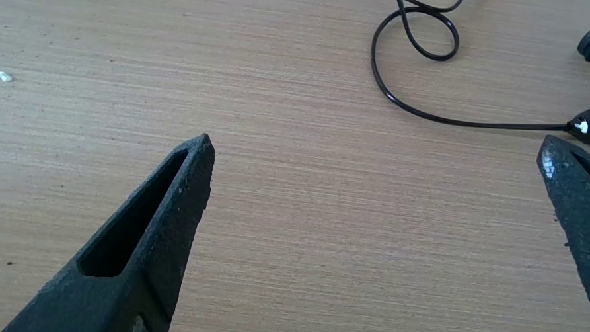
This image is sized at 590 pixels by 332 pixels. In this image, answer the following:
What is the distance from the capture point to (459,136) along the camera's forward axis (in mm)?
289

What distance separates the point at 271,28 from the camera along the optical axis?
0.350 meters

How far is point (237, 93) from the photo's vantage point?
1.029 ft

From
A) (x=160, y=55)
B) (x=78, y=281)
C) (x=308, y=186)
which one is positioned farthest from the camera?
(x=160, y=55)

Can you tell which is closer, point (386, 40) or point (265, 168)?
point (265, 168)

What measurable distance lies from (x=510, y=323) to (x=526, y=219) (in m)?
0.068

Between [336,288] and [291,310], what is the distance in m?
0.027

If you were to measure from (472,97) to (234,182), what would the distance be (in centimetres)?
18.6

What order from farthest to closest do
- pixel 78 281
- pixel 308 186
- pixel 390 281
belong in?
pixel 308 186, pixel 390 281, pixel 78 281

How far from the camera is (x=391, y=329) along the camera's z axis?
0.222 meters

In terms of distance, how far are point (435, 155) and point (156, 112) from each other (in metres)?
0.193

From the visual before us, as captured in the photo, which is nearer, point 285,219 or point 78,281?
point 78,281

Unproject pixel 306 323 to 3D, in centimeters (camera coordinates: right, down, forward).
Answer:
(0.7, 8.3, 22.5)

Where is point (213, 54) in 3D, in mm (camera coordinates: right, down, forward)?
(-61, -86, 336)

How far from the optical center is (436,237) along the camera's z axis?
249 millimetres

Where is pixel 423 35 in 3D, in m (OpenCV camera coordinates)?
(0.108, -0.110, 0.347)

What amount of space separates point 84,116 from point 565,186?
0.295 metres

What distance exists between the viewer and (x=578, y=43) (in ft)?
1.107

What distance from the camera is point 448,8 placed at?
0.358m

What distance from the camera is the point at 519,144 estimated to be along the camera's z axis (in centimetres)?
28.4

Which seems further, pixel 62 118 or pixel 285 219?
pixel 62 118

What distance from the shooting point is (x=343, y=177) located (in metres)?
0.273
